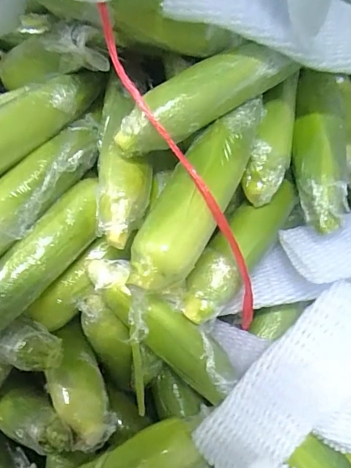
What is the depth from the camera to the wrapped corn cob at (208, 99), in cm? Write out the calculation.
Edge pixels: (116, 144), (275, 51)
Physical span across the view ≈ 16.7 cm
Span in the image = √((275 - 116)² + (144 - 51)²) = 184 px
Focal length ≈ 410 px
Depth = focal length · physical span / span in the image = 410 · 16.7 / 184 = 37.2 cm
